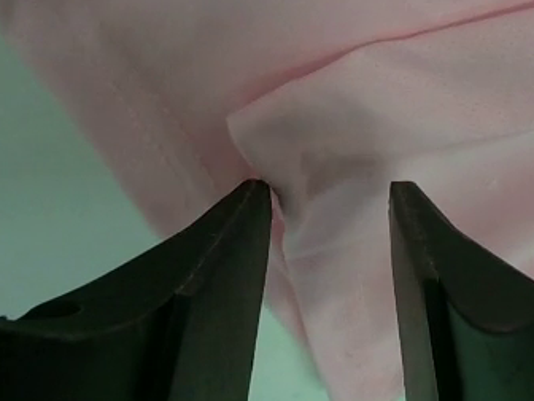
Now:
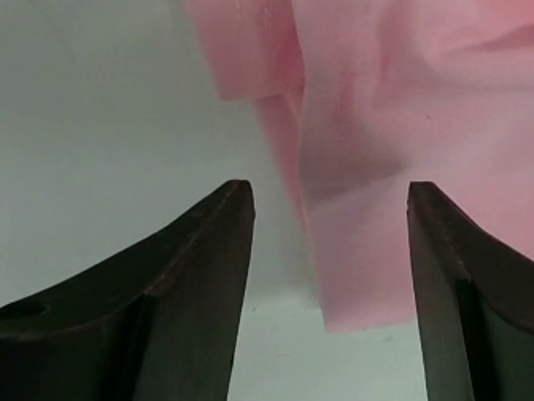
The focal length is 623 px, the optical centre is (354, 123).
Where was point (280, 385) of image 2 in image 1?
out of view
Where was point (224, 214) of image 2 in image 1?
on the gripper
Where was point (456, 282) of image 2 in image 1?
on the gripper
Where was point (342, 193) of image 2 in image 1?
hidden
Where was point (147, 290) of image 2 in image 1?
on the gripper
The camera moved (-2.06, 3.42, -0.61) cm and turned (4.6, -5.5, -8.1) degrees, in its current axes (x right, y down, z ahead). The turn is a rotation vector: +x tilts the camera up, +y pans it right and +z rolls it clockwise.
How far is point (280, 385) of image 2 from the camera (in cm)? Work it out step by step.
In image 1: out of view, so can't triangulate
Depth by eye: about 22.9 cm
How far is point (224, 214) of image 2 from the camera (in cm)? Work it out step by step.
In image 1: it moves with the camera, so can't triangulate
Depth by eye: about 12.1 cm
